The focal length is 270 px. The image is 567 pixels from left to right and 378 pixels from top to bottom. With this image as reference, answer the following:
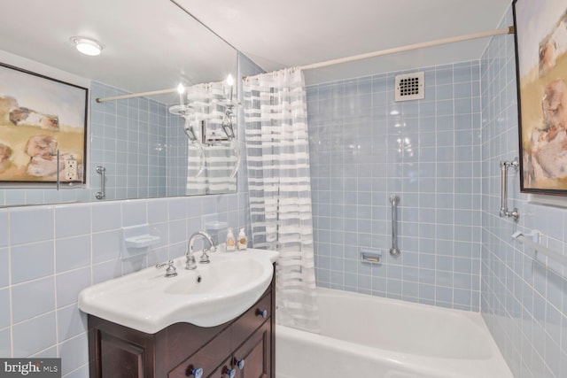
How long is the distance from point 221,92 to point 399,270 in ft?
6.50

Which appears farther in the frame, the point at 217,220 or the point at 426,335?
the point at 426,335

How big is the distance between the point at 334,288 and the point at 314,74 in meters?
1.92

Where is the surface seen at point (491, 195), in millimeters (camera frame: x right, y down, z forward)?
(1389, 41, 1820)

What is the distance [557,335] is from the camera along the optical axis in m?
1.00

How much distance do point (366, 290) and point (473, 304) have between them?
796mm

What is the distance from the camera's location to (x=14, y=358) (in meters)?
0.83

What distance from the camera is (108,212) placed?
1.09 m

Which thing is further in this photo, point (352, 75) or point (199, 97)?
point (352, 75)

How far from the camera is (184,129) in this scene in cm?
152

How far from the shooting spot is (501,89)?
1582 mm

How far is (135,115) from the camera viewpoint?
127cm

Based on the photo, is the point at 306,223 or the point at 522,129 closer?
the point at 522,129

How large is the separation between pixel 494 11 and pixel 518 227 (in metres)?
1.21

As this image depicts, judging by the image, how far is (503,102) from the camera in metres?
1.55

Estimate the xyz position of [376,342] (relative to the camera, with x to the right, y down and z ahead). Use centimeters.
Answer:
(75, 124, 221)

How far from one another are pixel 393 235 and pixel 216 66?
186cm

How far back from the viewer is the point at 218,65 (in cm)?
179

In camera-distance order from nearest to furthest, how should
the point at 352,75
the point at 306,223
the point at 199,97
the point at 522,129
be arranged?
the point at 522,129, the point at 199,97, the point at 306,223, the point at 352,75

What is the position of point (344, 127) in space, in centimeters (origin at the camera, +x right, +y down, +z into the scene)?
(54, -55, 243)

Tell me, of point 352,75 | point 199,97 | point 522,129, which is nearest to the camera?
point 522,129

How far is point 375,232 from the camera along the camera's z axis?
2.35 meters

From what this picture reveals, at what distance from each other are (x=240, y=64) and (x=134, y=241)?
1450 millimetres
